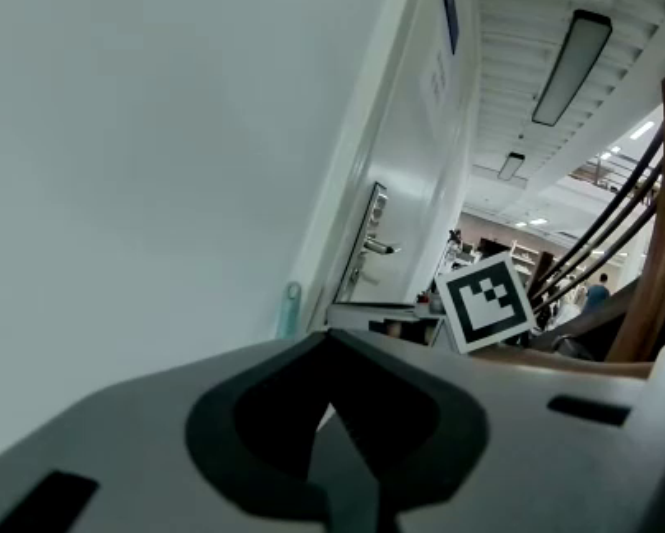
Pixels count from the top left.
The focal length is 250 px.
- depth of the spot at x=484, y=291 (centimeters): 18.4
- depth at the spot at x=242, y=27 (centimeters): 13.2
- lens-to-spot at x=486, y=13 distance (centimeters): 80.0
- how much farther the spot at x=471, y=25 is than the spot at x=251, y=45 (centimeters): 53.6
- viewer distance to the spot at x=469, y=12 (centimeters): 60.2
- the spot at x=525, y=33 observed depth (centimeters): 81.3
